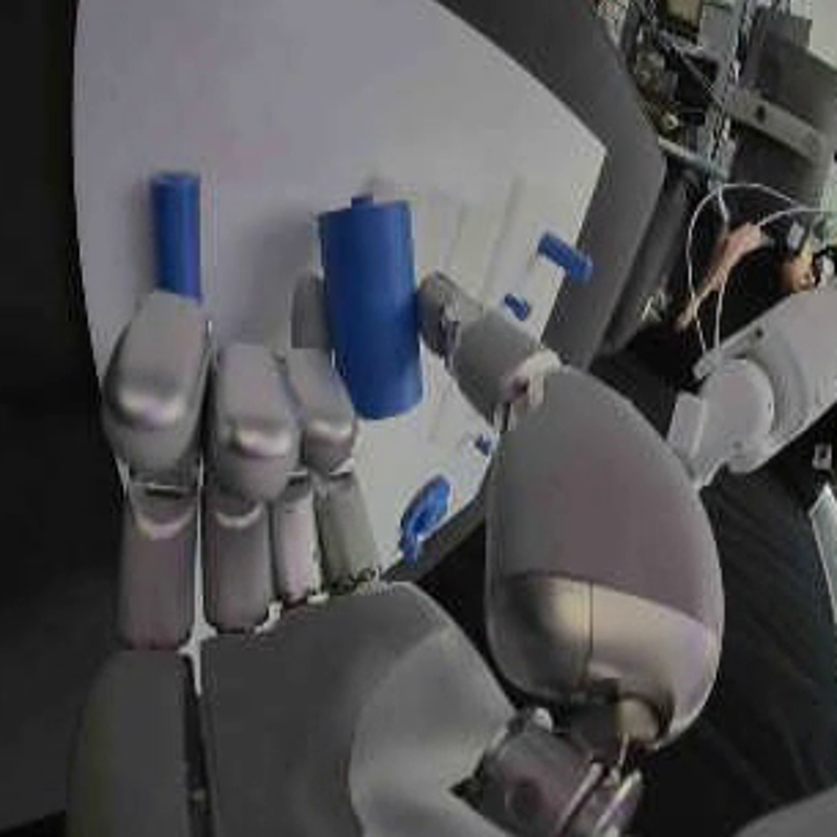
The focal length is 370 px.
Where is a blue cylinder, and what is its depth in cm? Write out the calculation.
Position in the image: (369, 286)
Edges: (328, 311), (416, 304)
Apparent span = sqrt((416 - 328)^2 + (311 - 304)^2) = 88 px
Real span: about 3.2 cm
Distance from the camera = focal length * real span / apparent span = 370 * 3.2 / 88 = 13.5 cm
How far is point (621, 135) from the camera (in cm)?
32.4
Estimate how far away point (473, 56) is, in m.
0.152
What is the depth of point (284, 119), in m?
0.113
